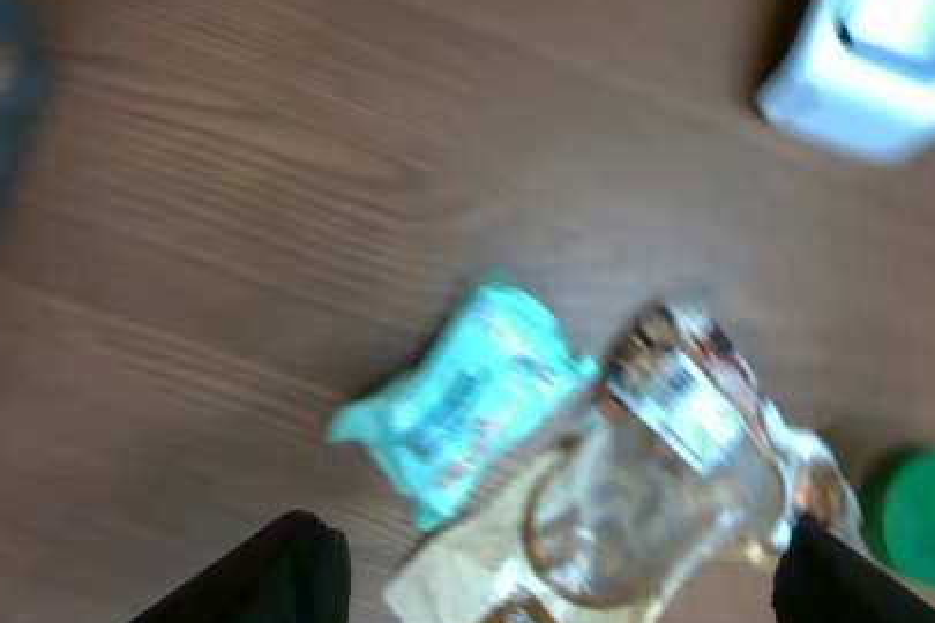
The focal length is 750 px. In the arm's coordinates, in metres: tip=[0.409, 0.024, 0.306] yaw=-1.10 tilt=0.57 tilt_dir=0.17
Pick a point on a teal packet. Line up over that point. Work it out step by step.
Teal packet: at (458, 409)
Spot straight below the gripper: (445, 409)
Error right in the image ~ 0.007 m
Error up in the image ~ 0.000 m
Image right, in the arm's axes = (cos(yaw), sin(yaw)) = (cos(-1.10), sin(-1.10)) = (0.454, -0.891)
Image up, in the arm's axes = (-sin(yaw), cos(yaw)) = (0.891, 0.454)
Move = error right * image right + error up * image up = 0.007 * (0.454, -0.891) + 0.000 * (0.891, 0.454) = (0.003, -0.006) m
New position = tip + move = (0.409, 0.024) + (0.003, -0.006) = (0.412, 0.018) m
Distance to move = sqrt(0.003**2 + (-0.006)**2) = 0.007 m
Lined up already (within 0.02 m)? 0.007 < 0.02, so yes
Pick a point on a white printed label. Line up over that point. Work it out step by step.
White printed label: at (679, 407)
Spot straight below the gripper: (445, 409)
Error right in the image ~ 0.118 m
Error up in the image ~ 0.002 m
Image right, in the arm's axes = (cos(yaw), sin(yaw)) = (cos(-1.10), sin(-1.10)) = (0.454, -0.891)
Image up, in the arm's axes = (-sin(yaw), cos(yaw)) = (0.891, 0.454)
Move = error right * image right + error up * image up = 0.118 * (0.454, -0.891) + 0.002 * (0.891, 0.454) = (0.055, -0.104) m
New position = tip + move = (0.409, 0.024) + (0.055, -0.104) = (0.464, -0.080) m
Distance to move = sqrt(0.055**2 + (-0.104)**2) = 0.118 m
Lined up already (within 0.02 m)? 0.118 >= 0.02, so no
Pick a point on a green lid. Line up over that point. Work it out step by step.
Green lid: at (931, 497)
Spot straight below the gripper: (445, 409)
Error right in the image ~ 0.225 m
Error up in the image ~ -0.038 m
Image right, in the arm's axes = (cos(yaw), sin(yaw)) = (cos(-1.10), sin(-1.10)) = (0.454, -0.891)
Image up, in the arm's axes = (-sin(yaw), cos(yaw)) = (0.891, 0.454)
Move = error right * image right + error up * image up = 0.225 * (0.454, -0.891) + (-0.038) * (0.891, 0.454) = (0.068, -0.218) m
New position = tip + move = (0.409, 0.024) + (0.068, -0.218) = (0.477, -0.194) m
Distance to move = sqrt(0.068**2 + (-0.218)**2) = 0.228 m
Lined up already (within 0.02 m)? 0.228 >= 0.02, so no
